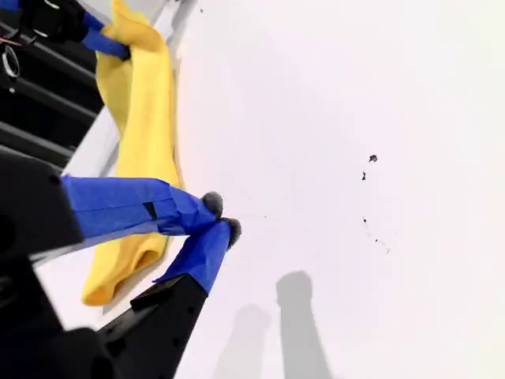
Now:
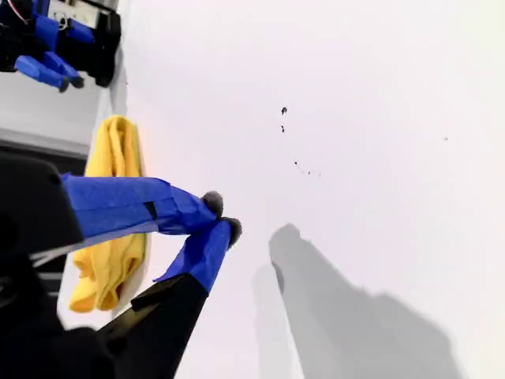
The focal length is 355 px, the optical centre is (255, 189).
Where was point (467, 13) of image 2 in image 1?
out of view
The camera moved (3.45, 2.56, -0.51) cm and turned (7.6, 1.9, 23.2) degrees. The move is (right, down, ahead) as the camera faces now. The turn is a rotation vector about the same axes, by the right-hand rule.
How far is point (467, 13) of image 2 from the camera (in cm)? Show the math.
Match in image 1: out of view, so can't triangulate
Depth ≈ 9.4 cm
